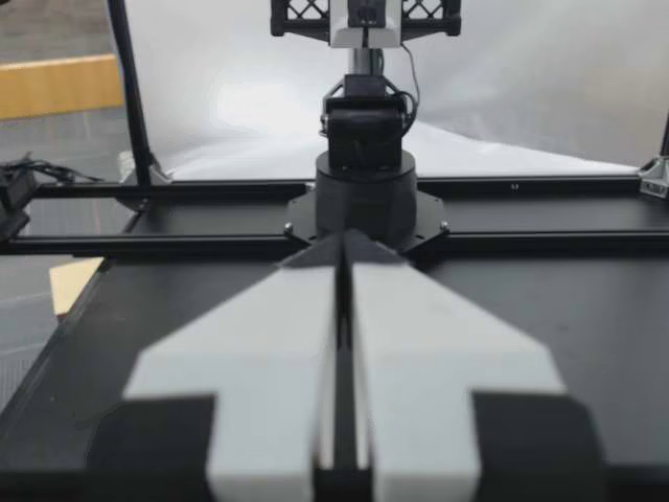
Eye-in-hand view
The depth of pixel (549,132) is 107.6 centimeters.
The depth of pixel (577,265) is 70.0 centimeters.
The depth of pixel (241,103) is 102.9 centimeters.
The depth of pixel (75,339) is 61.3 centimeters.
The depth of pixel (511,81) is 104.8 centimeters.
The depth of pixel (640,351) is 56.3 centimeters.
